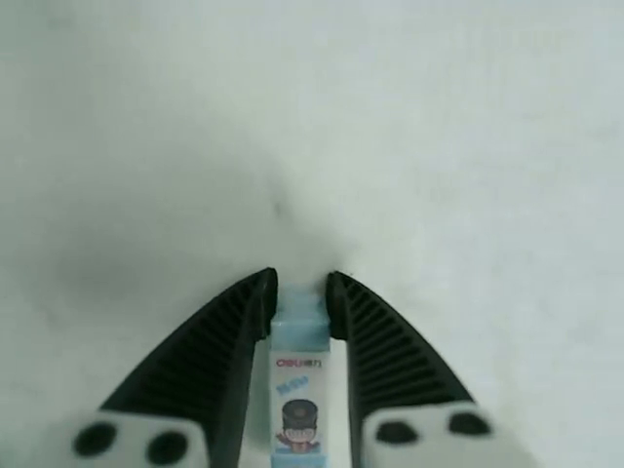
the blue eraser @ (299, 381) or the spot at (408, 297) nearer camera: the blue eraser @ (299, 381)
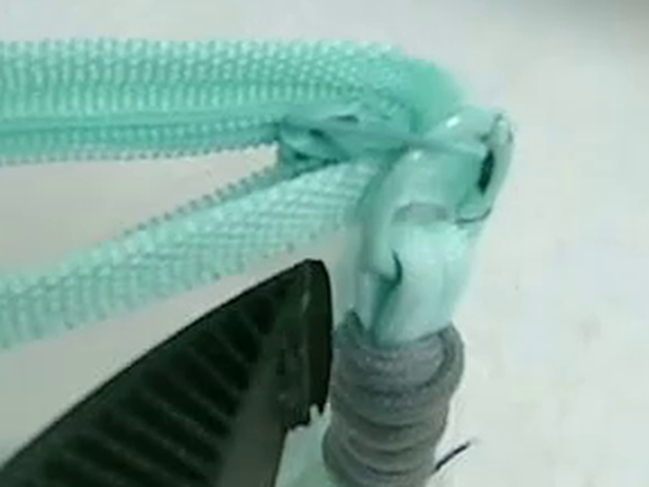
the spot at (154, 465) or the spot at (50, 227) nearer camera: the spot at (154, 465)
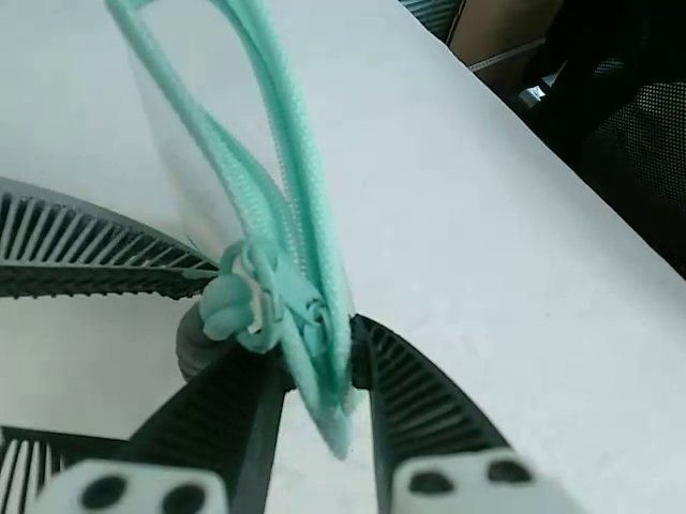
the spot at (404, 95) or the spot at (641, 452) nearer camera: the spot at (641, 452)
